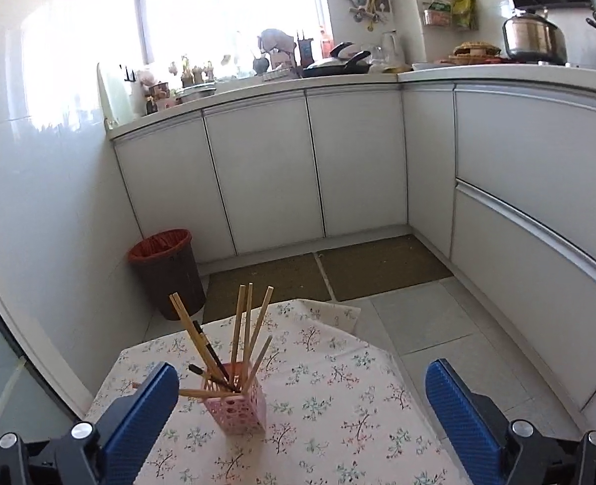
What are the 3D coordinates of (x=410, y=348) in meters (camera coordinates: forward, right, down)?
(0.833, 0.335, 0.310)

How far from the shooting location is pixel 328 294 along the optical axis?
3.740 ft

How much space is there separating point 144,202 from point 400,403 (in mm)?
1206

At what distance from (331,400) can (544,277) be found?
0.587 meters

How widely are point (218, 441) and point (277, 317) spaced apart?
0.297 meters

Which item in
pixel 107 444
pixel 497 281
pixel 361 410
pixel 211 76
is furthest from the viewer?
pixel 211 76

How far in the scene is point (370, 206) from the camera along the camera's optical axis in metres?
1.345

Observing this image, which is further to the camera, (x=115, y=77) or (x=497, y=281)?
(x=115, y=77)

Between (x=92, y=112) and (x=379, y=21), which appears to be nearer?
(x=92, y=112)

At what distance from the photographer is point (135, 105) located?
4.224 ft

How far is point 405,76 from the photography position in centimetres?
102.8

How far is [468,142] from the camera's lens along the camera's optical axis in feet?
2.609

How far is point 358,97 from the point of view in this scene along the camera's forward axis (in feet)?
3.713

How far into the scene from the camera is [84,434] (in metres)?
0.056

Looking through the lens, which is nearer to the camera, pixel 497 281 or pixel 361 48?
pixel 497 281

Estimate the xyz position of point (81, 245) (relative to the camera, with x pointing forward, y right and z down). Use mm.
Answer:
(784, -671, -12)

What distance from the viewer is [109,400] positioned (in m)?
0.485

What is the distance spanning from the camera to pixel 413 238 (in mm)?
1415

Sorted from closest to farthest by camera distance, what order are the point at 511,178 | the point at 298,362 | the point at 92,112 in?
the point at 298,362 → the point at 511,178 → the point at 92,112

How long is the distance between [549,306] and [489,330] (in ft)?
0.983

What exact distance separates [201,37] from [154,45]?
0.292 m

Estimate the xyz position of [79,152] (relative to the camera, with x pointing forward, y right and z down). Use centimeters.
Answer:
(82.2, -73.5, -33.0)

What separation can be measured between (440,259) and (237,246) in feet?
2.896
